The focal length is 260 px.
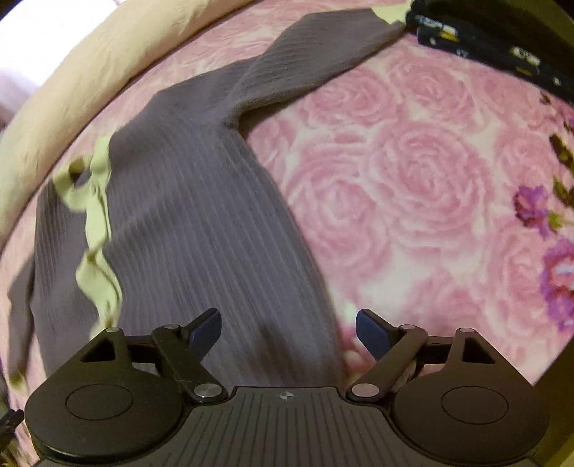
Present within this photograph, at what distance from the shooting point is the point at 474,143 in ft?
0.74

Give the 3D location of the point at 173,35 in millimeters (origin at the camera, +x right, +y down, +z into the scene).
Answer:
(-230, -442, 397)

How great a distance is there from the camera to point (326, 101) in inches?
11.28

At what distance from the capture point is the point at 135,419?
0.134 ft

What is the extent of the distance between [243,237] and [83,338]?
27.4cm

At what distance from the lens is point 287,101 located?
300mm

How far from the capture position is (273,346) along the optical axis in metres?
0.22

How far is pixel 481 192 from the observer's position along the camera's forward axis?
21.1 centimetres

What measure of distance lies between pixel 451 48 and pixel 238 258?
422 millimetres

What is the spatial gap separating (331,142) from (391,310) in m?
0.18

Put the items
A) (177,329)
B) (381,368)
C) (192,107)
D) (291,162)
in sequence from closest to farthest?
(381,368)
(177,329)
(291,162)
(192,107)

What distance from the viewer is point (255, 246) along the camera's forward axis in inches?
9.77

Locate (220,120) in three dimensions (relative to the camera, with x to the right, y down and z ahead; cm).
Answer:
(-7.7, -15.3, 29.8)

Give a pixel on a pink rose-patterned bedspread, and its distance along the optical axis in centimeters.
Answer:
[412,187], 23.2 centimeters

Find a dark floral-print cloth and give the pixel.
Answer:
[495,39]

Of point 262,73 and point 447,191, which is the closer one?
point 447,191

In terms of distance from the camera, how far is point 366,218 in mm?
236

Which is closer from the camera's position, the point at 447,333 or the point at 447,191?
the point at 447,333

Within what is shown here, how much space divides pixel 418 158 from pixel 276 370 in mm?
246
